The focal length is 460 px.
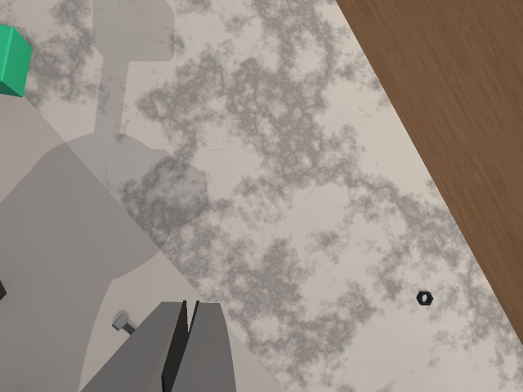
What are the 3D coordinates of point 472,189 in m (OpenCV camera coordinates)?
(0.640, -0.019, 1.380)

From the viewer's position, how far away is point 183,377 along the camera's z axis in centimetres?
9.9

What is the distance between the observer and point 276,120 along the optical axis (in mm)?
327

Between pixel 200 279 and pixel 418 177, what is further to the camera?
pixel 418 177

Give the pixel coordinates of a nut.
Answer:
[428,298]

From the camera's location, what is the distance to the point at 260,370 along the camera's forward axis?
0.311 m

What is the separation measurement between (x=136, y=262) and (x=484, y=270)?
4.311 feet

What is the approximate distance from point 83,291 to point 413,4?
1405mm

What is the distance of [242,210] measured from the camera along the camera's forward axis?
0.318 m

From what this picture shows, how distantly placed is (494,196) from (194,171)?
1313 millimetres

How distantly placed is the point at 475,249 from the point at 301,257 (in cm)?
121.6

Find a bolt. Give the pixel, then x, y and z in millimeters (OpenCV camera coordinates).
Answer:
(123,324), at (-88, 82, 291)

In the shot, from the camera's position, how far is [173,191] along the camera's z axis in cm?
31.2

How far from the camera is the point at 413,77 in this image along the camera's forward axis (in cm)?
137.9

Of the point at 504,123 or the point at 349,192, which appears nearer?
the point at 349,192

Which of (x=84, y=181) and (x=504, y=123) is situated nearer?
(x=84, y=181)

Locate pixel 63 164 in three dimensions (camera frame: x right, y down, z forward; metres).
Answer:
(-0.131, -0.021, 0.302)

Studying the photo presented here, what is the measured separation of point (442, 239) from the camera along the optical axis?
338mm

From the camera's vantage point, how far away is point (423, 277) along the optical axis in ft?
1.095
